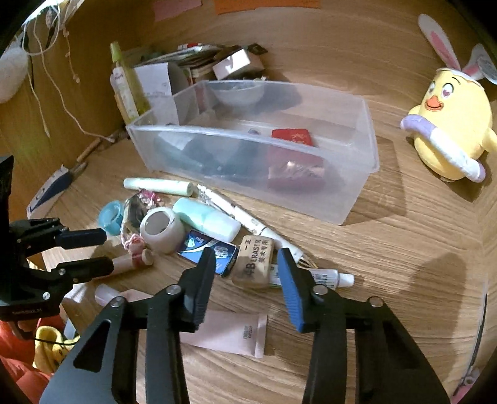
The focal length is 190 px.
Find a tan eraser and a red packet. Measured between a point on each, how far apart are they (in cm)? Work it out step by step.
Tan eraser: pixel (254, 260), depth ≈ 13.1 cm
Red packet: pixel (292, 136), depth ≈ 24.8 cm
Difference in the image plane ≈ 14.7 cm
Depth difference = 24.8 − 13.1 = 11.7 cm
Total distance = √(difference in the image plane² + depth difference²) = √(14.7² + 11.7²) = 18.8 cm
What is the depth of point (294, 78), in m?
0.31
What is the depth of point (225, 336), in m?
0.11
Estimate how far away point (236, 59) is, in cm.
26.3
